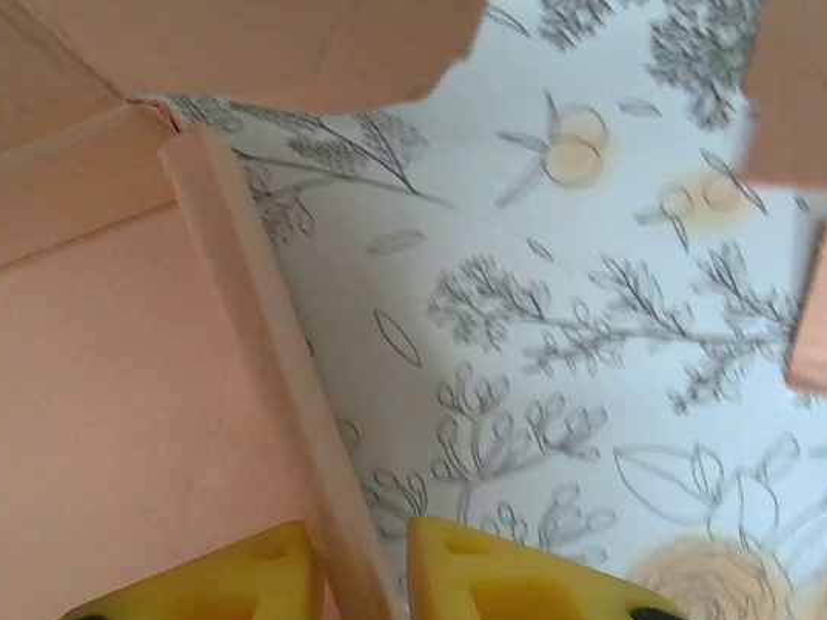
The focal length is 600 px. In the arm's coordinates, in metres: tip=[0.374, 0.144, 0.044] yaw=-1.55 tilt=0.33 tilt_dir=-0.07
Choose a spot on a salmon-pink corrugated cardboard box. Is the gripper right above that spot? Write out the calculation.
Salmon-pink corrugated cardboard box: at (96, 405)
Spot straight below the gripper: (366, 548)
Gap right in the picture ≈ -0.053 m
Gap up in the picture ≈ 0.017 m
Picture right, in the arm's axes = (cos(yaw), sin(yaw)) = (cos(-1.55), sin(-1.55)) = (0.021, -1.000)
Picture up, in the arm's axes = (-sin(yaw), cos(yaw)) = (1.000, 0.021)
Move = gap right * picture right + gap up * picture up = -0.053 * (0.021, -1.000) + 0.017 * (1.000, 0.021) = (0.016, 0.053) m
New position = tip + move = (0.374, 0.144) + (0.016, 0.053) = (0.390, 0.197) m
Distance to move = sqrt(0.016^2 + 0.053^2) = 0.055 m
Lined up (within 0.02 m)? 0.055 >= 0.02, so no
